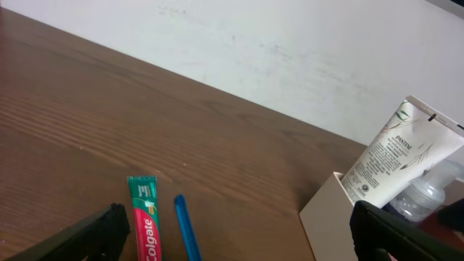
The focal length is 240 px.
Prompt: Give the lateral move that would center the gripper on the Colgate toothpaste tube @ [142, 184]. (Unit: centimeters) Answer in a sentence.
Response: Relative to the jaws, the side-to-side position of the Colgate toothpaste tube @ [142, 184] is 11.0 centimetres left.

Prompt: You're trying to reach the white Pantene tube @ [419, 137]. Move left or right? Answer in a sentence.
Response: In the photo, the white Pantene tube @ [419, 137] is found to the right of the gripper.

Prompt: How far in the gripper's pointing direction does the white Pantene tube @ [419, 137] lie beyond the fingertips (centimeters)? Answer in a sentence.
Response: Measured along the approach axis, the fingertips are short of the white Pantene tube @ [419, 137] by 14.6 centimetres.

Prompt: Tell me how much farther the gripper must advance to line up with the Colgate toothpaste tube @ [142, 184]. (Unit: centimeters) Answer in a sentence.
Response: Along where the gripper points, the separation between its tips and the Colgate toothpaste tube @ [142, 184] is 15.5 centimetres.

